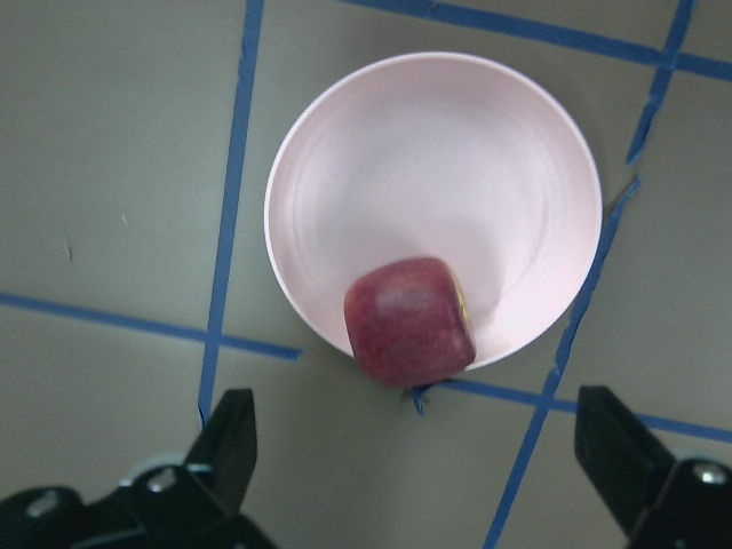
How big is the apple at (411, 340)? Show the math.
True size: about 7.2 cm
Edges: (392, 263), (423, 384)
Apparent size = sqrt((423 - 392)^2 + (384 - 263)^2) = 125 px
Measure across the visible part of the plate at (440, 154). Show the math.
True size: about 19.7 cm
Edges: (268, 186), (599, 227)
Apparent size = sqrt((599 - 268)^2 + (227 - 186)^2) = 334 px
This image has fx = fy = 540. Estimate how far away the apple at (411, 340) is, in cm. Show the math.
Depth = focal length * true size / apparent size = 540 * 7.2 / 125 = 31.1 cm
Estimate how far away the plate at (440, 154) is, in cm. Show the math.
Depth = focal length * true size / apparent size = 540 * 19.7 / 334 = 31.9 cm
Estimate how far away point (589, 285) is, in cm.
35.6
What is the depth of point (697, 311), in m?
0.360
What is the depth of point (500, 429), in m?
0.396
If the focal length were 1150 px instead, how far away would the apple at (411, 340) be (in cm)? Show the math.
Depth = focal length * true size / apparent size = 1150 * 7.2 / 125 = 66.2 cm
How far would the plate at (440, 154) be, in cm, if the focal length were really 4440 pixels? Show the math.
Depth = focal length * true size / apparent size = 4440 * 19.7 / 334 = 261.9 cm
